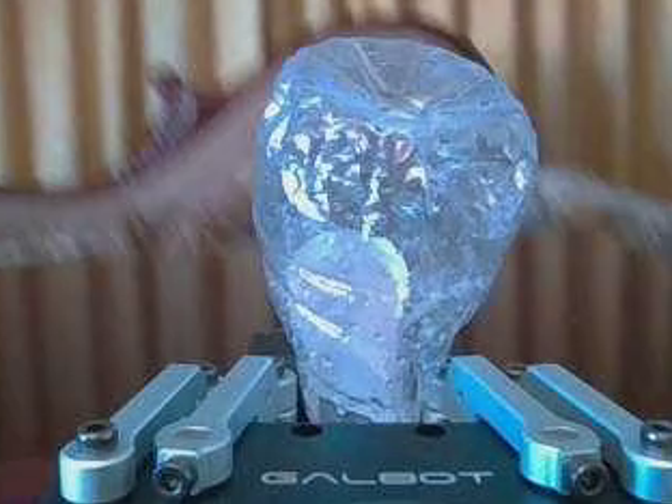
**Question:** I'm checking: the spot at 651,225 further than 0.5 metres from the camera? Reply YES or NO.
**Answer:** YES

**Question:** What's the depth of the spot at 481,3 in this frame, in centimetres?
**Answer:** Approx. 251.2 centimetres

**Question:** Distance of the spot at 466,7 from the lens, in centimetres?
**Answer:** Approx. 252.2 centimetres

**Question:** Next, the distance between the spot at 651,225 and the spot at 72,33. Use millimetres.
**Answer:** Approx. 1763 millimetres

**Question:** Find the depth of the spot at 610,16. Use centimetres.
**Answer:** Approx. 255.9 centimetres

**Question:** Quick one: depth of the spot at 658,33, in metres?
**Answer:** Approx. 2.592 metres

